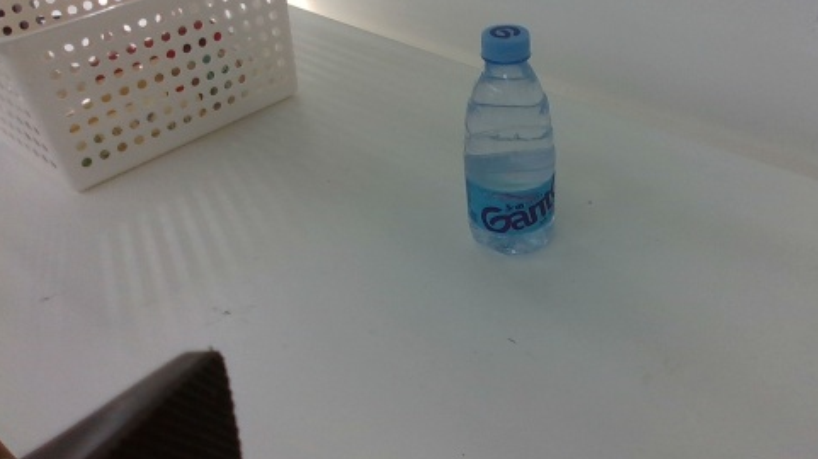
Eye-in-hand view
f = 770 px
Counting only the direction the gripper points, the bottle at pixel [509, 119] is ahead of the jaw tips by 39.7 cm.
